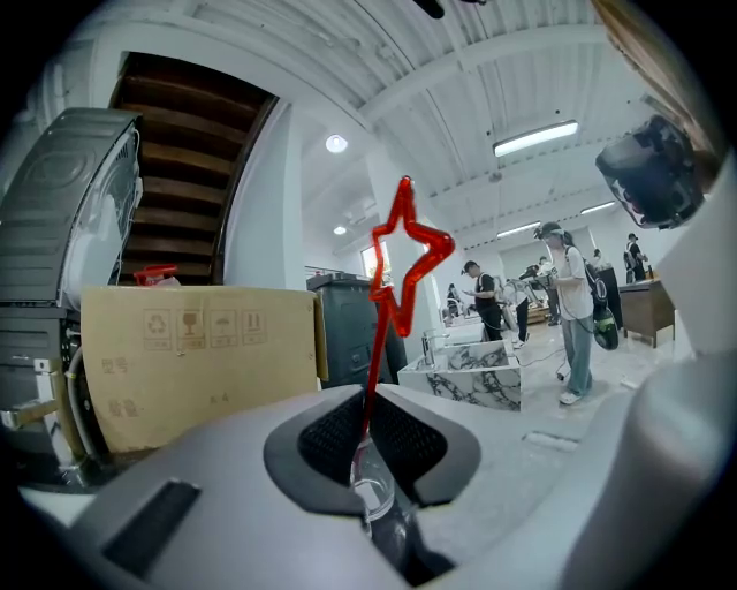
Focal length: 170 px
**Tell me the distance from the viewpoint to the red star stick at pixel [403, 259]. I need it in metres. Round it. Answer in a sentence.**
The depth at the red star stick at pixel [403, 259] is 1.27 meters.

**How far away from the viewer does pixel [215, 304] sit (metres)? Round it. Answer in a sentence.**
From the lens, pixel [215, 304] is about 0.26 meters away.

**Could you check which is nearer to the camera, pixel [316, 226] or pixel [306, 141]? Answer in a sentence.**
Comparing how far pixel [316, 226] and pixel [306, 141] are from the camera, the nearer is pixel [306, 141].

